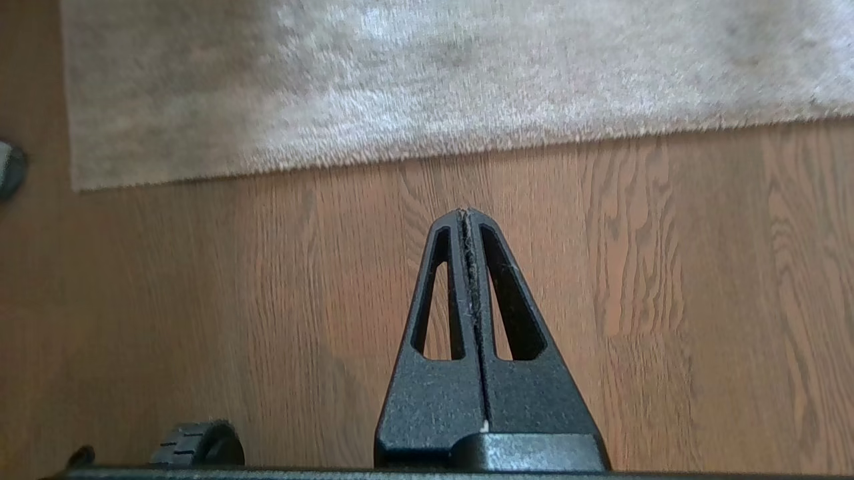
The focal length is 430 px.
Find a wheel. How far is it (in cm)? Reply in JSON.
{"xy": [203, 444], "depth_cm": 50.8}
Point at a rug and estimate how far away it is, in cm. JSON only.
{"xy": [223, 87], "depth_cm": 61.2}
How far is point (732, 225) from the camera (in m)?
0.58
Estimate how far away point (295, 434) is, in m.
0.60
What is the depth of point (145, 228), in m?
0.62
